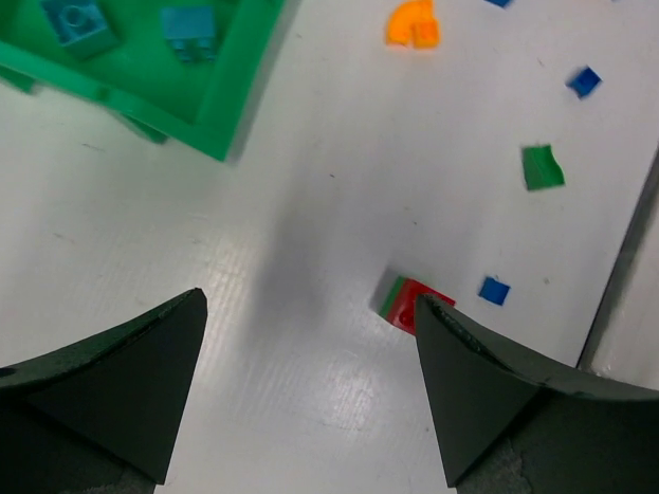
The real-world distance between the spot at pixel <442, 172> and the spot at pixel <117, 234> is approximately 23.2 cm.
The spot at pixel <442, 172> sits 30.1 cm from the camera.
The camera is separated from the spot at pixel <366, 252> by 29.5 cm.
